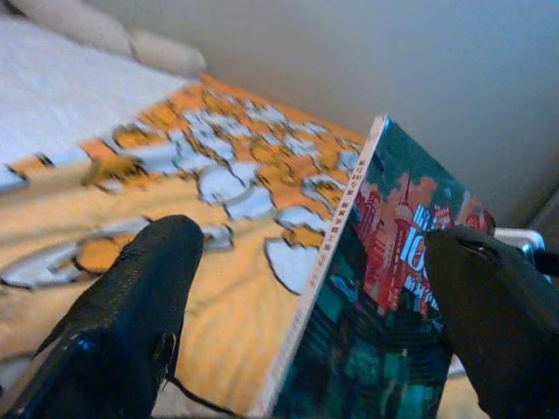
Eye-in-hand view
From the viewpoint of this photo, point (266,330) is 431mm away.
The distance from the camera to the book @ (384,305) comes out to 230mm.
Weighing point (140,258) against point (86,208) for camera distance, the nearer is point (140,258).
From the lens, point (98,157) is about 607mm away.
